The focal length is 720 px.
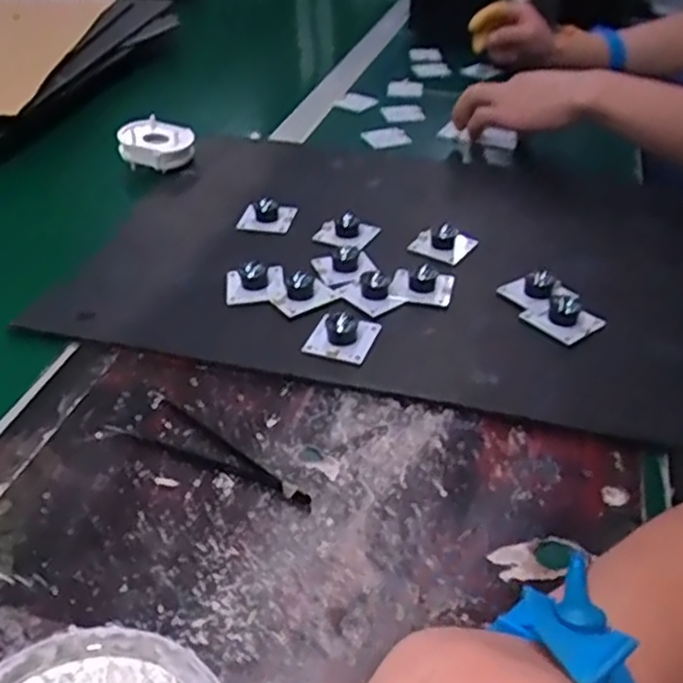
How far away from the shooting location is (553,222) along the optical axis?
75.9 centimetres

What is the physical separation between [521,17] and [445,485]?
837 mm

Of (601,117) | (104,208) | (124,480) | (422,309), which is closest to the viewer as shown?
(124,480)

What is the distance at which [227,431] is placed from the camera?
434 millimetres

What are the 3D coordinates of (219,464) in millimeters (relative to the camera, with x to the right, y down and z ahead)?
(-69, 70, 410)

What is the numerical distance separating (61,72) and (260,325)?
53.1cm

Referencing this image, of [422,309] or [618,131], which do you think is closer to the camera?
[422,309]

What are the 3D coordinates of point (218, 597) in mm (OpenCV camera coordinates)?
(-59, 123, 347)

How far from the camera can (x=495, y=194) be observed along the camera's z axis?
2.498ft

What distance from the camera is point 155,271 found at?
58.7 centimetres

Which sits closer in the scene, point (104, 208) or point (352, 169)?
point (352, 169)

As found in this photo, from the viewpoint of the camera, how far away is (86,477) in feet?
1.33

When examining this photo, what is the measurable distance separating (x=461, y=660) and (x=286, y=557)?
198 mm

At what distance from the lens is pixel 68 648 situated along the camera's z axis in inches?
12.54

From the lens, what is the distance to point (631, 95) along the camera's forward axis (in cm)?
61.3

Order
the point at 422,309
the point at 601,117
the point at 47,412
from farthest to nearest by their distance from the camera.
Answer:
the point at 601,117 > the point at 422,309 > the point at 47,412

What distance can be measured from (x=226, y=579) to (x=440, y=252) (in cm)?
32.6

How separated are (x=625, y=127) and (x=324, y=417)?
1.482ft

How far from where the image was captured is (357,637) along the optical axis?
0.33 m

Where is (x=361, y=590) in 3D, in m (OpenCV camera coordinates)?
(0.010, 0.121, 0.350)

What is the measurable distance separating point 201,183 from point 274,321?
260 millimetres

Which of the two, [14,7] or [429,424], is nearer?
[429,424]

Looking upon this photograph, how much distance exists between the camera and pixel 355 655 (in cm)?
32.4
